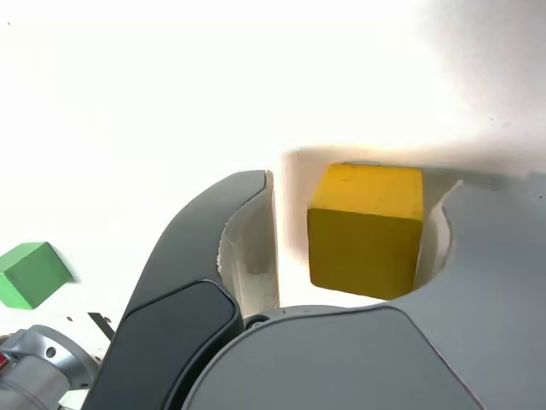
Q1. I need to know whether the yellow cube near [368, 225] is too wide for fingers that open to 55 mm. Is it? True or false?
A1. false

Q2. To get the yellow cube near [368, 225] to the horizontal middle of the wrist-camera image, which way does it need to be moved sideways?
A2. left

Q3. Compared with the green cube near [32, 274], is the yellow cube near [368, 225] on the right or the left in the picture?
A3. right

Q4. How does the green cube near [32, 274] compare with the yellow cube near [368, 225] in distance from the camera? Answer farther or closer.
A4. farther

